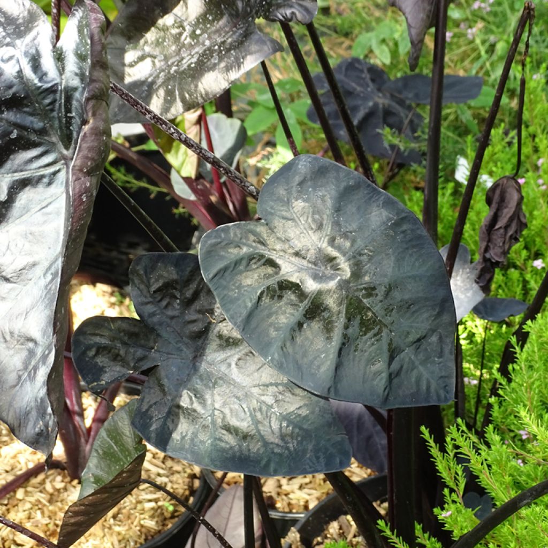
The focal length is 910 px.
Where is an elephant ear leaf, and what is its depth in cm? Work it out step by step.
Location: (337, 289)
Edges: (258, 214), (451, 396)
Size in pixels = √((451 − 258)² + (396 − 214)²) = 265 px
Physical size ≈ 24.3 cm
Distance from the camera = focal length × physical size ÷ size in pixels = 910 × 24.3 ÷ 265 = 83.4 cm
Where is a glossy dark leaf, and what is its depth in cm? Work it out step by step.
Location: (207, 380)
Edges: (95, 319), (325, 470)
Size in pixels = √((325 − 95)² + (470 − 319)²) = 275 px
Physical size ≈ 27.5 cm
Distance from the camera = focal length × physical size ÷ size in pixels = 910 × 27.5 ÷ 275 = 91.0 cm
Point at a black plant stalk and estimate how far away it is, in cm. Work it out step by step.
Location: (485, 138)
Edges: (448, 274), (529, 2)
Size in pixels = √((529 − 448)² + (274 − 2)²) = 284 px
Physical size ≈ 31.8 cm
Distance from the camera = focal length × physical size ÷ size in pixels = 910 × 31.8 ÷ 284 = 101.9 cm
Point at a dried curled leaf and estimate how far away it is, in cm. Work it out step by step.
Location: (499, 227)
Edges: (484, 291), (512, 177)
Size in pixels = √((512 − 484)² + (291 − 177)²) = 117 px
Physical size ≈ 13.2 cm
Distance from the camera = focal length × physical size ÷ size in pixels = 910 × 13.2 ÷ 117 = 102.7 cm
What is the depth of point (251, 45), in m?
1.01
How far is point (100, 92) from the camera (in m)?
0.78
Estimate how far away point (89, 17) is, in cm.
83.2
